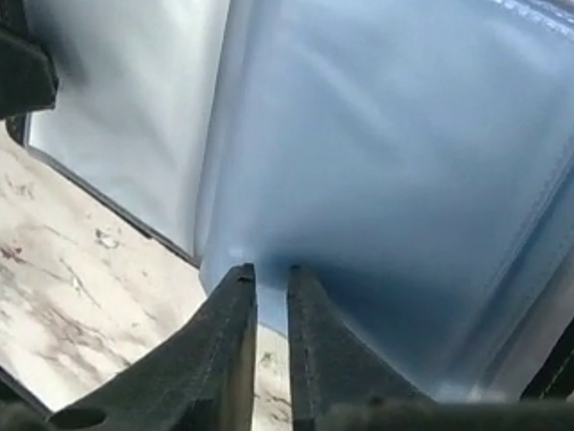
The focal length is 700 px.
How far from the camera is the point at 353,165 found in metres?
0.125

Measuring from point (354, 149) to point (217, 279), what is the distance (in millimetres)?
56

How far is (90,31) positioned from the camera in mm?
155

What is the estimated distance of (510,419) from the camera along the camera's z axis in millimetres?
33

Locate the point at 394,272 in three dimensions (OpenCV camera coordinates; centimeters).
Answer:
(2.0, 1.1, 13.0)

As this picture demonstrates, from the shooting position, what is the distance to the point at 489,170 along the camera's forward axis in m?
0.110

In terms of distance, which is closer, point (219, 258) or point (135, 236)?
point (219, 258)

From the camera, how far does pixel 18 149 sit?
0.209 metres

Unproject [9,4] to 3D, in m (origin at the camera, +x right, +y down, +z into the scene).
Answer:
(-0.067, -0.051, 0.168)

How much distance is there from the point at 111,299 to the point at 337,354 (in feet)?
0.450

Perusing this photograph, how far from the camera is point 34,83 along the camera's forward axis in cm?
15.7

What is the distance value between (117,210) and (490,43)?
11.7 centimetres

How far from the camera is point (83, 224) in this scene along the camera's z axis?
8.18 inches

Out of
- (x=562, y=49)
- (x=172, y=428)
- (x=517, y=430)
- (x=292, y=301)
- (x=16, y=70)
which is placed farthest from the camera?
(x=16, y=70)

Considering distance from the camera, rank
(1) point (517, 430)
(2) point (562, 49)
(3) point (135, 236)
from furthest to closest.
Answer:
(3) point (135, 236) > (2) point (562, 49) > (1) point (517, 430)

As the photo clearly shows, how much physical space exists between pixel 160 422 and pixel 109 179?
116 millimetres

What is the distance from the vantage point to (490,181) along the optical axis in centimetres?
11.0

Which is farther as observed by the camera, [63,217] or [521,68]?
[63,217]

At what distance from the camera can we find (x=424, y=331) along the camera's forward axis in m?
0.132

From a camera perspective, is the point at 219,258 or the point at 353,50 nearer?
the point at 353,50

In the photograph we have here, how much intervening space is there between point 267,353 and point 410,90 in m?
0.096

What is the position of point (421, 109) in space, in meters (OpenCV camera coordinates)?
(0.022, -0.017, 0.112)

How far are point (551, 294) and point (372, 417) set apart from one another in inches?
3.47
